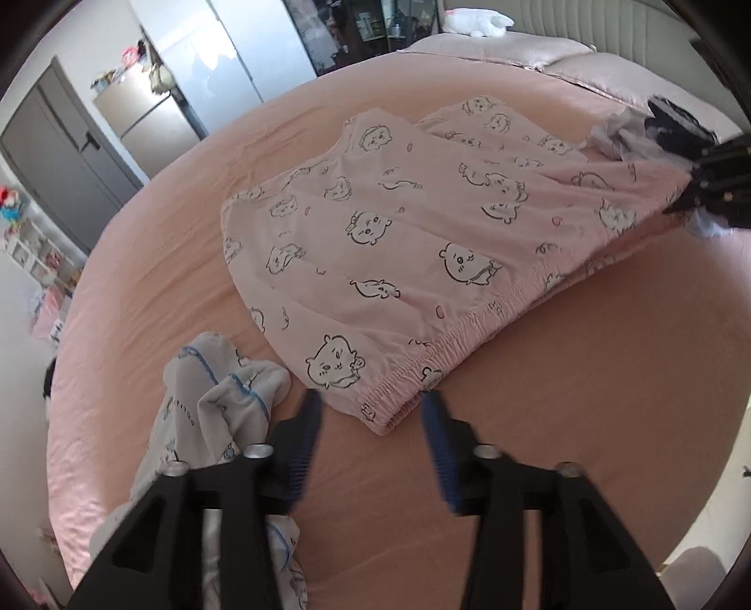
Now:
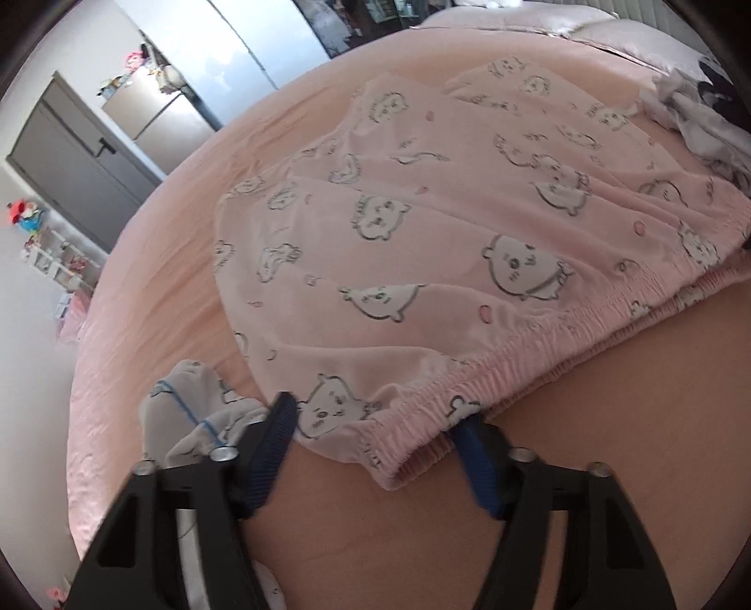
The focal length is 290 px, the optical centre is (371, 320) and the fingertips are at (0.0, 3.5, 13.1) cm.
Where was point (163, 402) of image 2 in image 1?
[191, 362]
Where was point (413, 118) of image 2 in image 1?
[396, 149]
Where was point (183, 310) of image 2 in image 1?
[189, 297]
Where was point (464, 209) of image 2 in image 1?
[429, 224]
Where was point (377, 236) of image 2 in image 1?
[367, 241]
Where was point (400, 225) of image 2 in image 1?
[384, 235]
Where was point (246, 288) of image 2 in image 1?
[261, 275]
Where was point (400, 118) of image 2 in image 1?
[385, 148]
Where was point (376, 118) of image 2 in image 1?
[365, 147]
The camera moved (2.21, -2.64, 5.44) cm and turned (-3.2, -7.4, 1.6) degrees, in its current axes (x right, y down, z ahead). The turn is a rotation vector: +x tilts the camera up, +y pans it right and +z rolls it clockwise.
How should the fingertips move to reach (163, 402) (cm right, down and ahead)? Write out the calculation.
Same point in image 1: (191, 362)
Lens distortion: too large to triangulate
Depth ≈ 13.8 cm
Right of the camera ≈ -12.6 cm
Down from the camera ≈ 5.0 cm
Offset = (right, down, depth) - fingertips = (-12.6, 5.0, 13.8) - (0.0, 3.5, 13.1) = (-12.6, 1.5, 0.7) cm
Between the fingers? no
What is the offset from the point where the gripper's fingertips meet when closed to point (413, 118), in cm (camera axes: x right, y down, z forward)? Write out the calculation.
Same point in image 1: (396, 149)
Lens distortion: too large to triangulate
Depth ≈ 21.1 cm
Right of the camera ≈ 3.8 cm
Down from the camera ≈ -18.0 cm
Offset = (right, down, depth) - fingertips = (3.8, -18.0, 21.1) - (0.0, 3.5, 13.1) = (3.8, -21.5, 8.0) cm
Between the fingers? no
